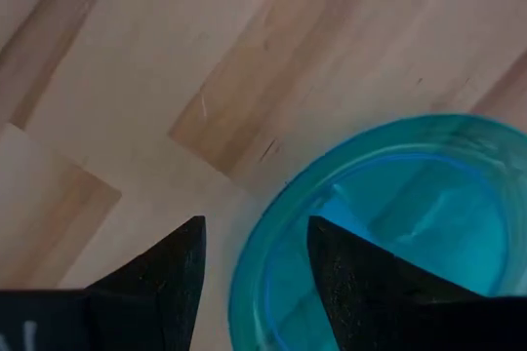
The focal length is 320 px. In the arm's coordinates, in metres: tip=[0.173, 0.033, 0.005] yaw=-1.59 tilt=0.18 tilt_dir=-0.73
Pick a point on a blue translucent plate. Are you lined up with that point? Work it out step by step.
Blue translucent plate: at (427, 184)
Where the gripper would land: (252, 214)
Offset right in the picture ≈ 0.076 m
Offset up in the picture ≈ 0.010 m
Picture right, in the arm's axes = (cos(yaw), sin(yaw)) = (cos(-1.59), sin(-1.59)) = (-0.019, -1.000)
Picture up, in the arm's axes = (-sin(yaw), cos(yaw)) = (1.000, -0.019)
Move = offset right · picture right + offset up · picture up = 0.076 · (-0.019, -1.000) + 0.010 · (1.000, -0.019) = (0.009, -0.076) m
New position = tip + move = (0.173, 0.033) + (0.009, -0.076) = (0.182, -0.043) m
Length of the move = √(0.009² + (-0.076)²) = 0.077 m
Lined up (within 0.02 m)? 0.077 ≥ 0.02, so no
